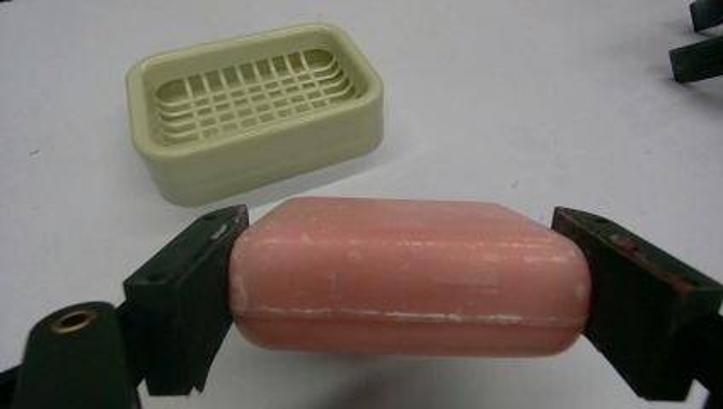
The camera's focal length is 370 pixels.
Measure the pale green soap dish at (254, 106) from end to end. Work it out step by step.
True size ≈ 11.8 cm
Opposite edges: (133, 141), (380, 79)
Apparent size = √((380 - 133)² + (141 - 79)²) = 255 px
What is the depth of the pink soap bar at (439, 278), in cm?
7.4
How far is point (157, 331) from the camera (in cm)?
6.4
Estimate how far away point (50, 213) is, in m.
0.177
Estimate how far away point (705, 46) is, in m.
0.228
